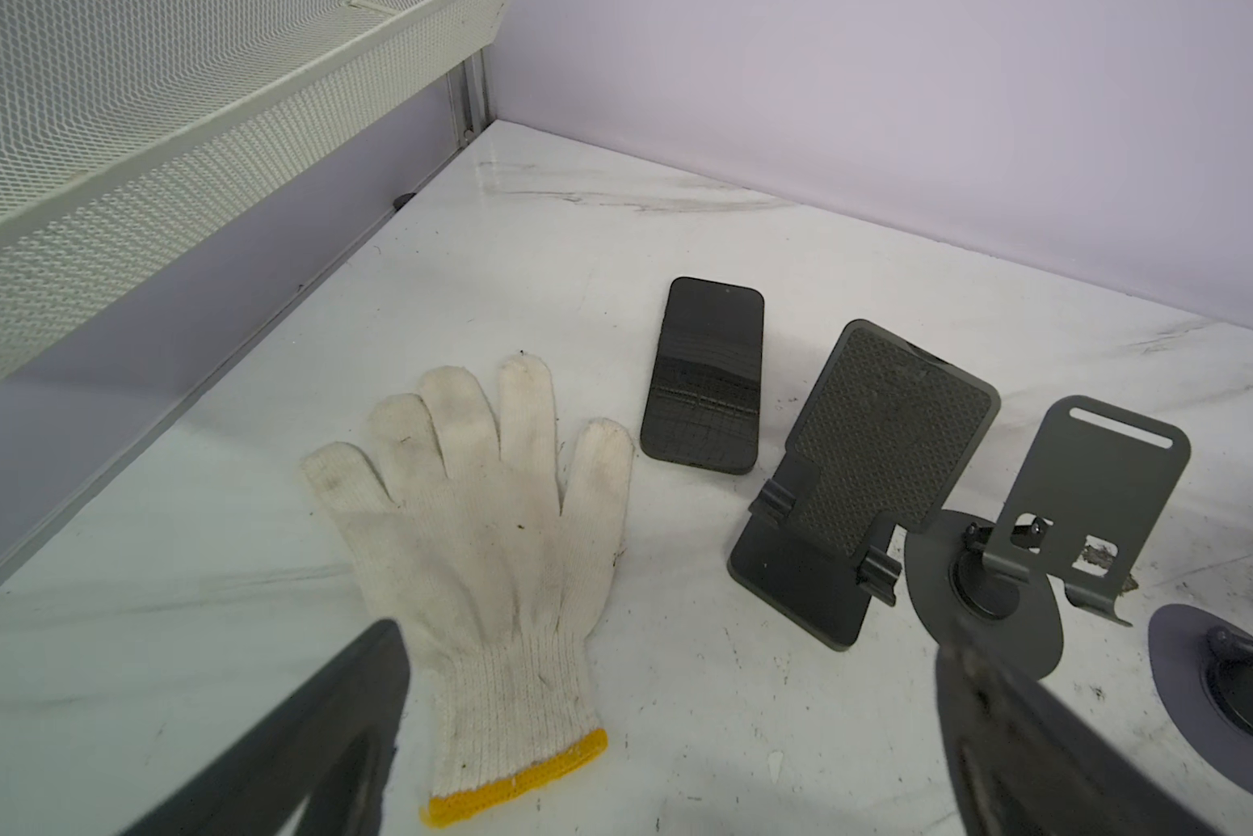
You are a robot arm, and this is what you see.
> If you convert top-origin pixel y to y-up coordinates using y' = height - y, which has the smaller y', the flat phone or the glove?
the glove
> If the wrist camera were aimed at the flat phone, which way should it pan to aim at the glove, left or right?
left
> Someone behind the camera is looking at the glove. Which way should they turn their head to see the flat phone, left or right?
right
